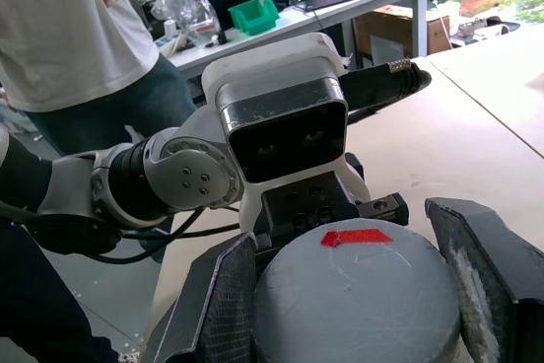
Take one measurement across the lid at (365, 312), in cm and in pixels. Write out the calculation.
Physical size ~ 4.4 cm
Edges: (254, 333), (456, 296)
Apparent size = sqrt((456 - 254)**2 + (333 - 296)**2) = 205 px
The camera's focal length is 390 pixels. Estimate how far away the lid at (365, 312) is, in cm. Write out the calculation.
Distance from the camera = focal length * physical size / apparent size = 390 * 4.4 / 205 = 8.4 cm
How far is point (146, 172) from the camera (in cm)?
25.8
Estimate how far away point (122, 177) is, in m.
0.272
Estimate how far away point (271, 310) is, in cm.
8.8
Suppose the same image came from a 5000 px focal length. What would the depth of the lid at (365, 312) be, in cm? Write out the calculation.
Distance from the camera = focal length * physical size / apparent size = 5000 * 4.4 / 205 = 107.3 cm
